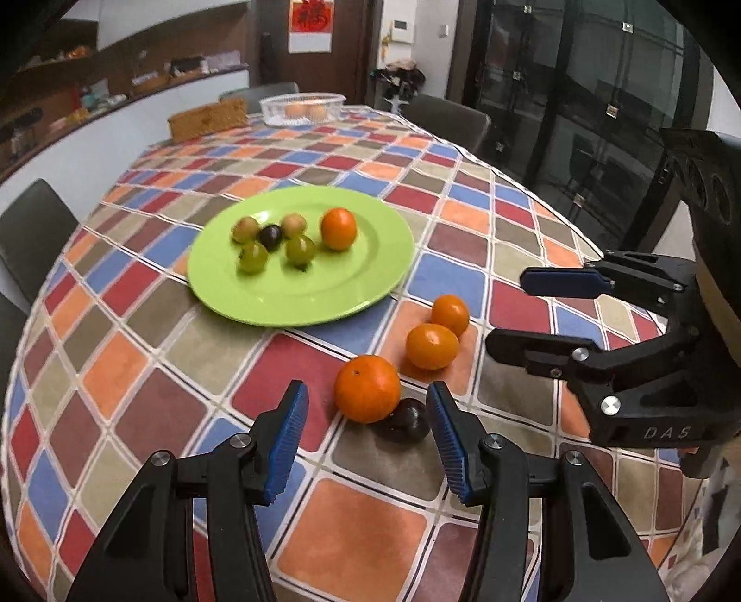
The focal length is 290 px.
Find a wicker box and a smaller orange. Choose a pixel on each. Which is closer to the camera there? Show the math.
Wicker box: pixel (222, 116), depth ≈ 62.3 cm
Smaller orange: pixel (448, 308), depth ≈ 20.3 cm
Compare the depths: 20.3 < 62.3
Answer: smaller orange
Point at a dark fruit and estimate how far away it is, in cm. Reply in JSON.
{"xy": [407, 425], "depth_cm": 15.0}
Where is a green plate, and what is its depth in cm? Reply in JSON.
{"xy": [338, 285], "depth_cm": 23.5}
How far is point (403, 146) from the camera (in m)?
0.55
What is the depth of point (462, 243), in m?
0.31
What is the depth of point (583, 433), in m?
0.17
